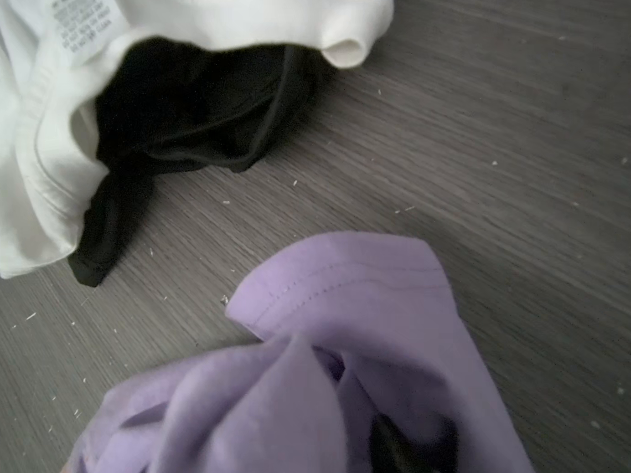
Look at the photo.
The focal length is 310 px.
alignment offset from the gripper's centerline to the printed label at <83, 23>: 7 centimetres to the left and 11 centimetres up
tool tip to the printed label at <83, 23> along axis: 7 centimetres
